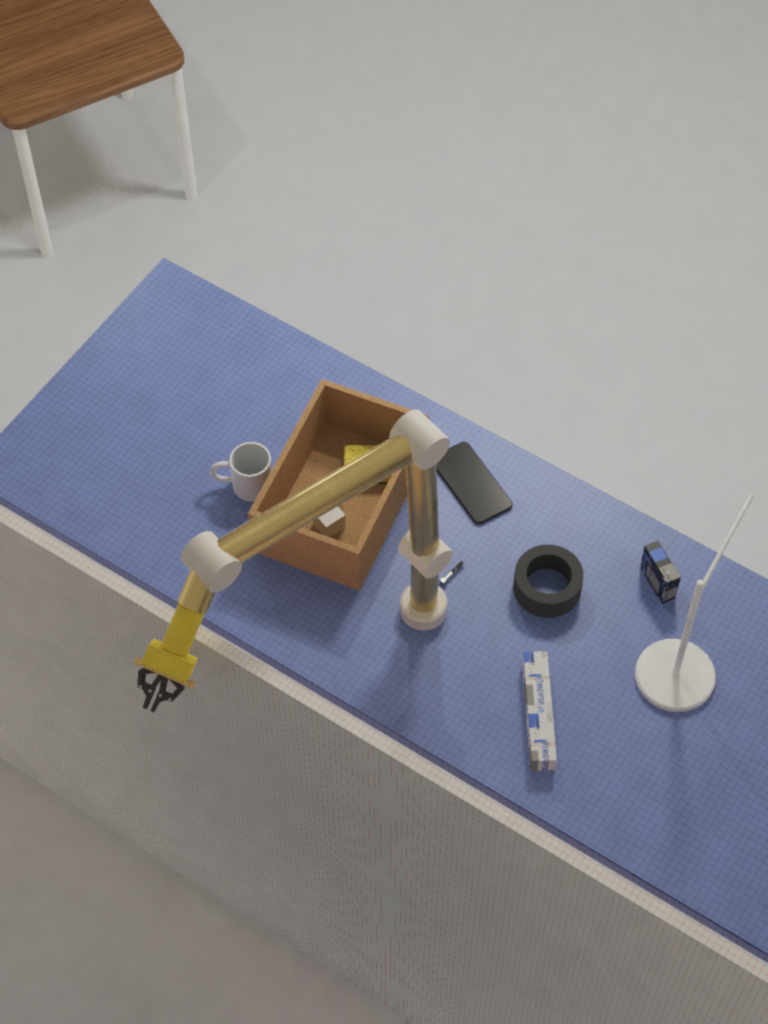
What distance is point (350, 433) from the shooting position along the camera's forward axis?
3397mm

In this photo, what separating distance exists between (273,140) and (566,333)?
0.924 meters

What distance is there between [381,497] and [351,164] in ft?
5.772

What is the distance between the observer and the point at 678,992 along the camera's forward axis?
2.692m

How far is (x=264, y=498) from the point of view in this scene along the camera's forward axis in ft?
10.476

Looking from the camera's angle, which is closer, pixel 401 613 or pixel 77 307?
pixel 401 613

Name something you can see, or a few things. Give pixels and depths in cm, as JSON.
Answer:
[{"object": "mug", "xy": [246, 469], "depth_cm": 335.5}, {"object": "block", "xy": [331, 522], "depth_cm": 325.1}]

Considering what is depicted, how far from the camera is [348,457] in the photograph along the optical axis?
10.914 feet

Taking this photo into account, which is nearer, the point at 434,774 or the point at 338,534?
the point at 434,774

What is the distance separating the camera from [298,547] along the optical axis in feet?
10.476

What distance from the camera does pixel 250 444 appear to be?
3296 mm

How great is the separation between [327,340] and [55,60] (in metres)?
0.873

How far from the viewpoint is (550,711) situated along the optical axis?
306.7 cm

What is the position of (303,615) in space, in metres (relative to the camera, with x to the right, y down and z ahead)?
(-0.134, 0.173, 3.204)

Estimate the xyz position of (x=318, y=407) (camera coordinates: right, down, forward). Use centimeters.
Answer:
(-11.3, -18.1, 331.9)

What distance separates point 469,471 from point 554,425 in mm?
1003

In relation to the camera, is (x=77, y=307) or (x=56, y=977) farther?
(x=77, y=307)

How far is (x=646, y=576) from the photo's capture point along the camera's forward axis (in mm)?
3237
